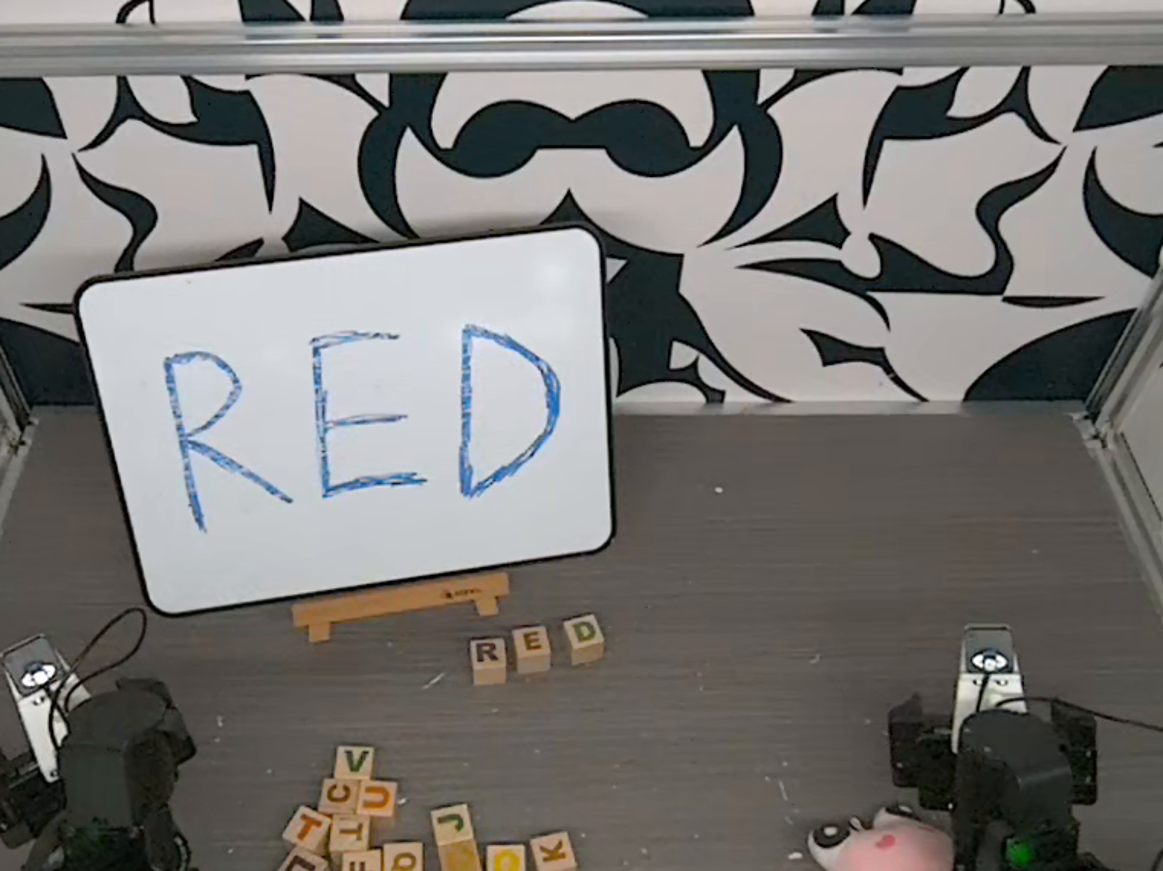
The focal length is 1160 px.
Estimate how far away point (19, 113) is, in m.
1.007
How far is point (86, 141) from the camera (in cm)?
102.8
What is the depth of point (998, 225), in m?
1.108
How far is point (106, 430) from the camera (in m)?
0.926
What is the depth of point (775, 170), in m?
1.065
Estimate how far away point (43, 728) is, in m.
0.748
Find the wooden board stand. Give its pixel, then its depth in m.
(318, 616), 1.002 m
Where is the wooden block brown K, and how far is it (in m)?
(555, 859), 0.892 m
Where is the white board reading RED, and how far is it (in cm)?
(321, 425), 95.3 cm
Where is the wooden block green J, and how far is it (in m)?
(451, 825), 0.906 m
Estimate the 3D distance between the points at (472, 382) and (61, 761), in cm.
45.8
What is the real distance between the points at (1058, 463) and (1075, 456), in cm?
2.0
